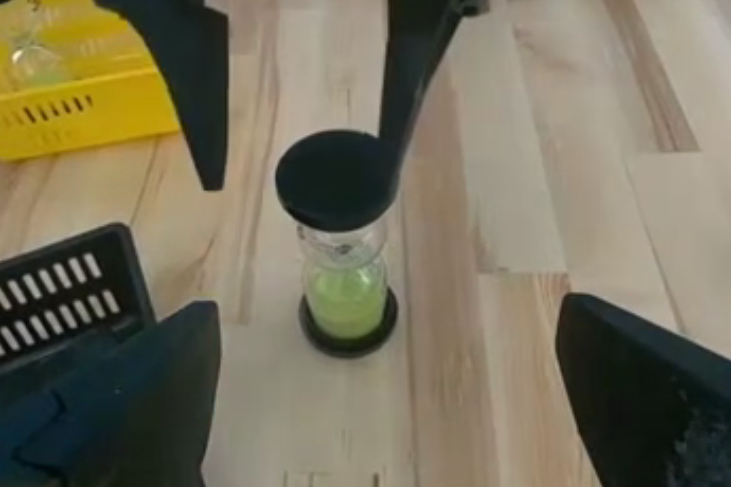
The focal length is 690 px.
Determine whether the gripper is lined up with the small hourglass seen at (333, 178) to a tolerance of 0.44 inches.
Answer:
No.
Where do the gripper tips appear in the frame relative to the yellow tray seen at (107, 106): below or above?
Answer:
In the frame, the gripper tips are below the yellow tray seen at (107, 106).
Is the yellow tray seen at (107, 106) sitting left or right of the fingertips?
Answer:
Left.
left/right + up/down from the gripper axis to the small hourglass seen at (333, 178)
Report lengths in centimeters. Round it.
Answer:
1 centimeter left / 2 centimeters down.
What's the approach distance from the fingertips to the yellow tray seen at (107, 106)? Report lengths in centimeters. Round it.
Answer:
29 centimeters.
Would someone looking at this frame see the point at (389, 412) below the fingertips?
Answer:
Yes.
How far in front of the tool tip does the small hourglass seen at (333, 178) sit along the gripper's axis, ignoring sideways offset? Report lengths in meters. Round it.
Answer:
0.14 meters.
